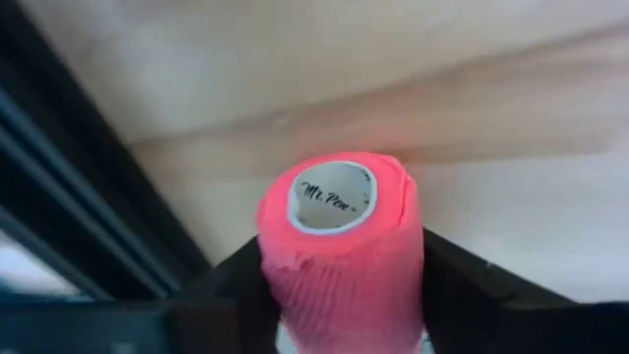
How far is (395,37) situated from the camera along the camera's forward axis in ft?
0.287

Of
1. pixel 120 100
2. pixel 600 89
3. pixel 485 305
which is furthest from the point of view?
pixel 120 100

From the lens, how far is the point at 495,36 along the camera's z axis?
8.2 centimetres

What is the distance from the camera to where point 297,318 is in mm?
80

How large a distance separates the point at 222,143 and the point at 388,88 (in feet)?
0.218

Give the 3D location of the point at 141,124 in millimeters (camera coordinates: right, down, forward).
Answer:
(-69, -22, 124)

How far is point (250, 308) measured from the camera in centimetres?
6.4

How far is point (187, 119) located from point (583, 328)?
0.400ft

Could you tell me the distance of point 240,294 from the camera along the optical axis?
61mm

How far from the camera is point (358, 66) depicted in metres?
0.095

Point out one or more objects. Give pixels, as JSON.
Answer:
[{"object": "pink roll", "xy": [339, 247]}]

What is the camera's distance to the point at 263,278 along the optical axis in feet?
0.241

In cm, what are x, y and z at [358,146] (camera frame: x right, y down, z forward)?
(1.4, -1.2, 11.1)

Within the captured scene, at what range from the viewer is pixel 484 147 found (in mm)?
103

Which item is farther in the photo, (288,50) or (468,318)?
(288,50)

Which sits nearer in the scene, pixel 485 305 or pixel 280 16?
pixel 485 305

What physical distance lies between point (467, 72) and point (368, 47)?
0.094 feet
